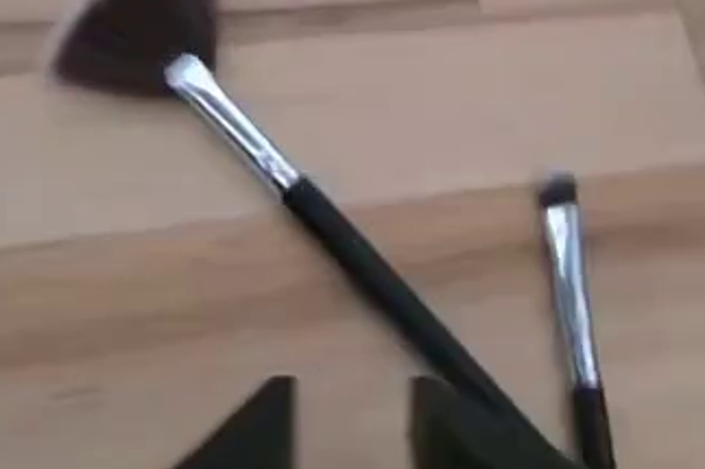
Once the picture is given a quarter turn to the right, is the thin brush seen at (570, 306) positioned higher or lower than the fan brush seen at (136, 22)?
lower
Supposing the image were spun a quarter turn twice, would the fan brush seen at (136, 22) lie to the left or right of the thin brush seen at (570, 306)?
right
